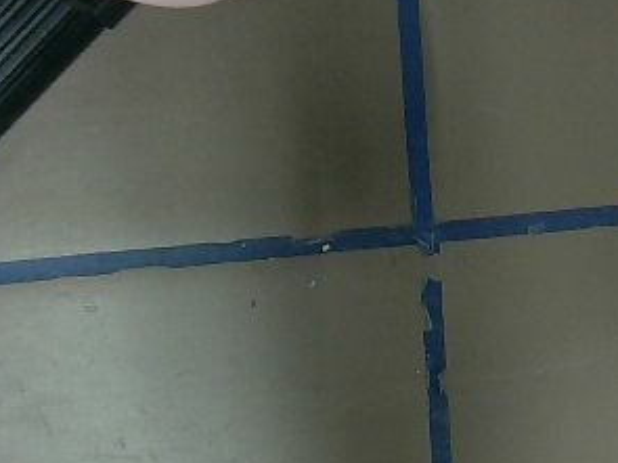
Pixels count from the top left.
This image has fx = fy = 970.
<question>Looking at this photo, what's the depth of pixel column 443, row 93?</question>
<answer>around 45.5 centimetres</answer>
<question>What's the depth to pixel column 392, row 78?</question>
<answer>around 45.3 centimetres</answer>
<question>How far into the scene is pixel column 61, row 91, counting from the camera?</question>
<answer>around 43.8 centimetres</answer>
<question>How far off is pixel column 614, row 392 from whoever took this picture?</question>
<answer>around 47.4 centimetres</answer>
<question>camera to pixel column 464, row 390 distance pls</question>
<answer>around 46.7 centimetres</answer>
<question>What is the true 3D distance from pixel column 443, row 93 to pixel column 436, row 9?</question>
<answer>around 3.8 centimetres</answer>
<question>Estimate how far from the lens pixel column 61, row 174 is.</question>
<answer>around 44.1 centimetres</answer>
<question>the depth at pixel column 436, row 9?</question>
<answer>around 45.2 centimetres</answer>
